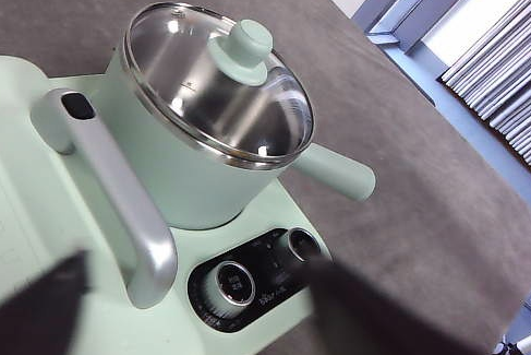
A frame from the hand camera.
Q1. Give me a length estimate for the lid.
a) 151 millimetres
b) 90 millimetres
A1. a

